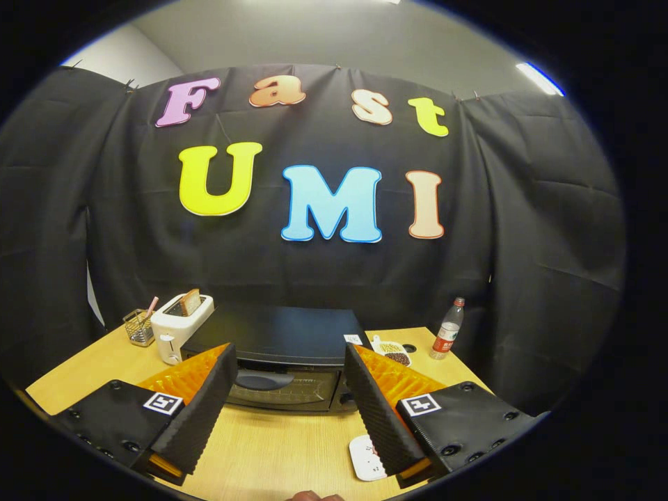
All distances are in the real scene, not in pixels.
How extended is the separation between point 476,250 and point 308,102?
97.4 cm

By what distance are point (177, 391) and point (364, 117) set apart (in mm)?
992

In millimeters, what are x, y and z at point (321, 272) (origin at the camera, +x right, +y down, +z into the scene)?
(-41, 86, 763)

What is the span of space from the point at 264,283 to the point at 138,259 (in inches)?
20.83

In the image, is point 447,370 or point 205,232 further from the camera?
point 205,232

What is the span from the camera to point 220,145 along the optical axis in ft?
2.167

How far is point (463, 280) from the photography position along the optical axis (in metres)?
0.829

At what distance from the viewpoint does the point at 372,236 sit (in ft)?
2.573

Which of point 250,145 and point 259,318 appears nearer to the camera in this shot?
point 259,318

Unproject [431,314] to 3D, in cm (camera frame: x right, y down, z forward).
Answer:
(42.7, 30.5, 86.3)

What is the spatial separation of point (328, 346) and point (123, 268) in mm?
871

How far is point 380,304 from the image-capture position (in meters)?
0.814

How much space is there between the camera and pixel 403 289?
829 mm

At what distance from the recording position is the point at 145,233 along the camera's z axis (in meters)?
0.613

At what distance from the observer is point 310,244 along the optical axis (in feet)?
2.455

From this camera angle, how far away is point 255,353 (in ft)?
0.968

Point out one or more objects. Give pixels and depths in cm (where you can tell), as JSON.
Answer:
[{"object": "table", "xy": [270, 452]}, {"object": "closed oven", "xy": [282, 354], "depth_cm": 30.3}]

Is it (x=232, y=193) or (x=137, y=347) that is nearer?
(x=137, y=347)
